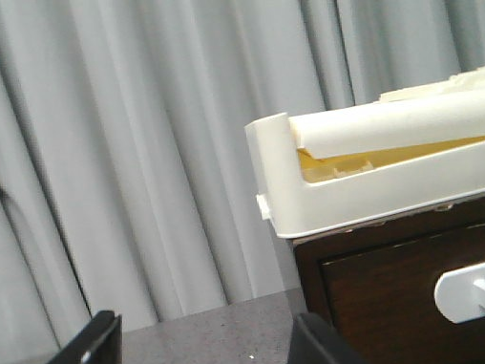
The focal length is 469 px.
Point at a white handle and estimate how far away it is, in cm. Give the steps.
Pixel: (472, 287)
Edges: (470, 265), (476, 318)
Size in pixels = √((476 − 470)² + (318 − 265)²) = 53 px
Physical size ≈ 3.0 cm
Distance = focal length × physical size ÷ size in pixels = 469 × 3.0 ÷ 53 = 26.5 cm
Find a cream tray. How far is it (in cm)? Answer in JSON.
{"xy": [358, 172], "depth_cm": 27.4}
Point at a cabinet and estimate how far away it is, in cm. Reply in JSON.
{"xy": [396, 307], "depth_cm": 27.0}
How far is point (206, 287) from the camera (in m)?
0.82
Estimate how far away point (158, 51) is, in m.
0.79
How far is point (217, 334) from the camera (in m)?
0.71
